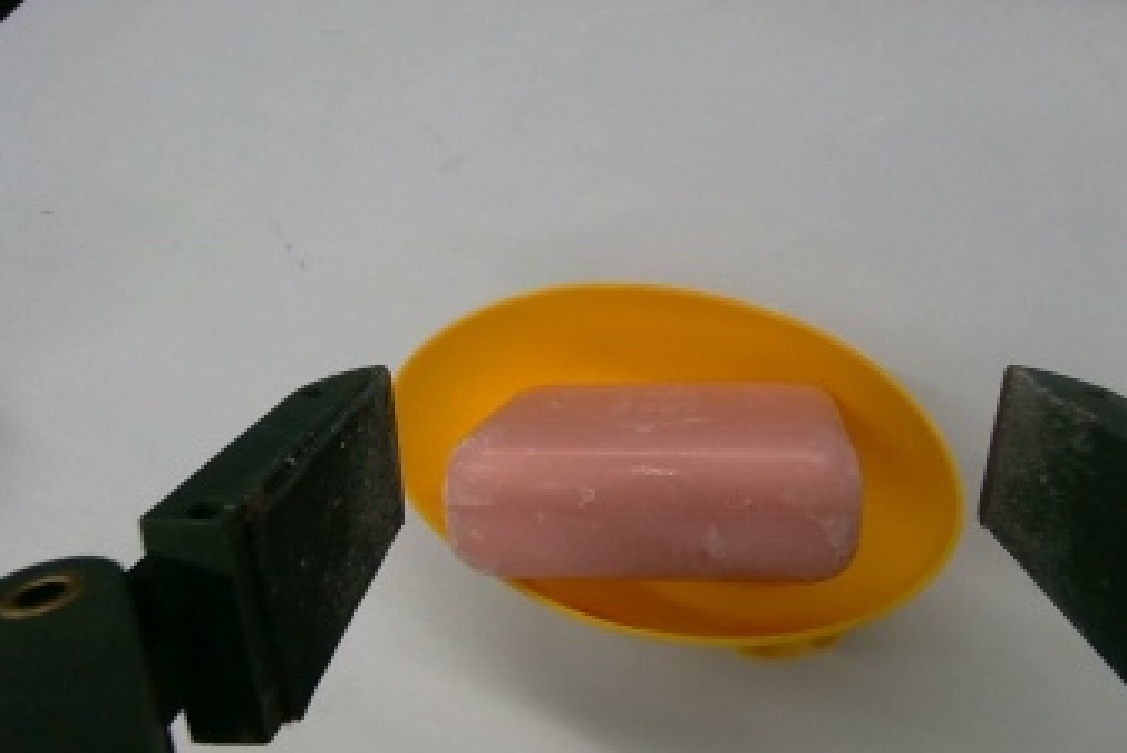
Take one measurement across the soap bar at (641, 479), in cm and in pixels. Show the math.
Physical size ≈ 7.4 cm
Edges: (446, 478), (861, 482)
Size in the image = √((861 - 446)² + (482 - 478)²) = 415 px
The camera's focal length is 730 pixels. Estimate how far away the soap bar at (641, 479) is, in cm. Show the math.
Distance = focal length × physical size / size in the image = 730 × 7.4 / 415 = 13.0 cm
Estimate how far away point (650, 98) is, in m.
0.285
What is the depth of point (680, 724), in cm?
17.7
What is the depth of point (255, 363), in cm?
26.5
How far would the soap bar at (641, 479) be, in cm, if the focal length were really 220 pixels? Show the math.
Distance = focal length × physical size / size in the image = 220 × 7.4 / 415 = 3.9 cm
